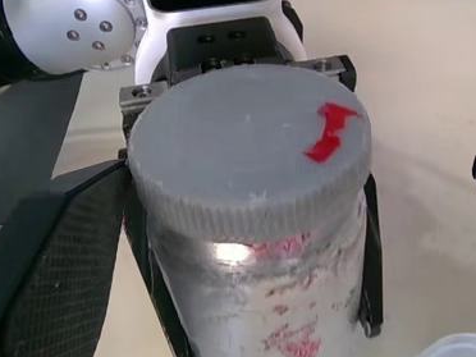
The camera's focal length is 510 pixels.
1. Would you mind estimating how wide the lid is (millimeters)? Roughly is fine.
Roughly 43 mm
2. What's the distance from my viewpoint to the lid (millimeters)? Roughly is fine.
Roughly 88 mm
